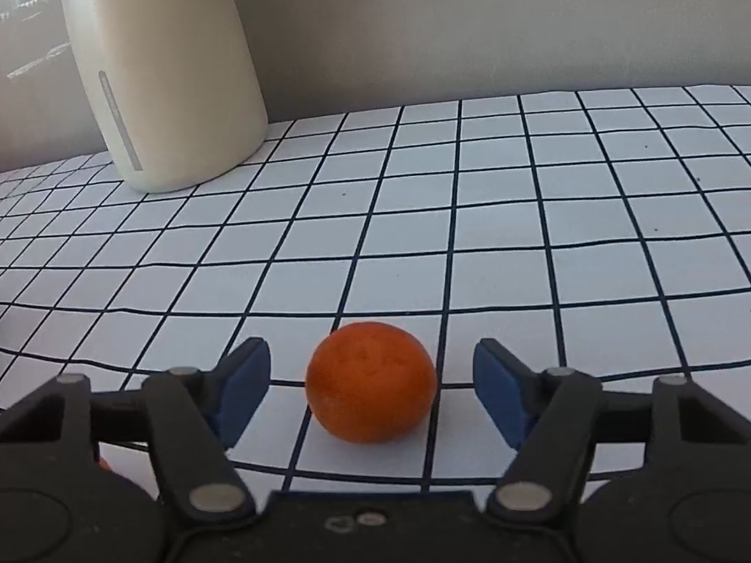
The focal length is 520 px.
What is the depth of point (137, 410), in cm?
8.3
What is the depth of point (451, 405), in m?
0.176
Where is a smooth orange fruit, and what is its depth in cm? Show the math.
Pixel: (371, 377)
Endpoints: (305, 383), (436, 383)
Apparent size = 436 - 305 = 131 px
Real size: about 4.2 cm
Depth = focal length * real size / apparent size = 520 * 4.2 / 131 = 16.7 cm
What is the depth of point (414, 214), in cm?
28.3
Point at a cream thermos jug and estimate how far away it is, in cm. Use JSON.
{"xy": [154, 27], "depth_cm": 30.9}
